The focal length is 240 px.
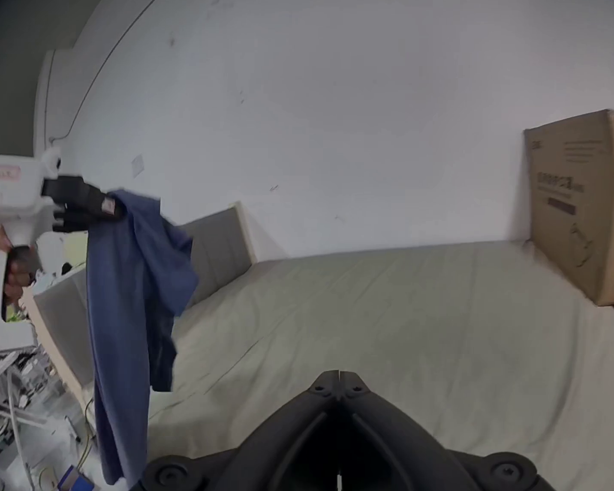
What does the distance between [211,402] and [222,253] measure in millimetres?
924

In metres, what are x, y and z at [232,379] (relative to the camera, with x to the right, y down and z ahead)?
(-0.181, 0.303, 0.492)

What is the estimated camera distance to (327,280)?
0.93m

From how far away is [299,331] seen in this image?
62.7cm

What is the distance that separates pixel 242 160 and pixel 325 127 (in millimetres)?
537

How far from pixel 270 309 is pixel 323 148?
79.1 cm

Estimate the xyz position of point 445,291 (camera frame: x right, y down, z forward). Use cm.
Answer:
(40.1, 12.7, 62.1)

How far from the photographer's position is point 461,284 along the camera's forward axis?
632 mm

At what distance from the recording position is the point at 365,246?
1.20m

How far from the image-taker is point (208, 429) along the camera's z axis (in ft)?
1.17

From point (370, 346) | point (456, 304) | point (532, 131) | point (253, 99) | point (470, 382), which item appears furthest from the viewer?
point (253, 99)

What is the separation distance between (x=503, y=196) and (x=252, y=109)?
1345 mm

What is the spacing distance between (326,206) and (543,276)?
995mm

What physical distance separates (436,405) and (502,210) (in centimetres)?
96.8

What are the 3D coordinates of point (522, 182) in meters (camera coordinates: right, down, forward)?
(0.930, -0.312, 0.771)

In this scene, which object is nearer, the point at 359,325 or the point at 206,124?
the point at 359,325

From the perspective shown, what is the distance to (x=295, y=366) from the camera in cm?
49.2

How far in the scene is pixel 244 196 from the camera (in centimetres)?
143.4

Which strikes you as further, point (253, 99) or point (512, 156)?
point (253, 99)

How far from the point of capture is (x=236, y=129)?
4.317ft

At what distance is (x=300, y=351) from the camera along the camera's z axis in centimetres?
54.2

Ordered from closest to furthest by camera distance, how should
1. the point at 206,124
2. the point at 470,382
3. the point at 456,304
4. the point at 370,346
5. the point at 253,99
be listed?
1. the point at 470,382
2. the point at 370,346
3. the point at 456,304
4. the point at 253,99
5. the point at 206,124
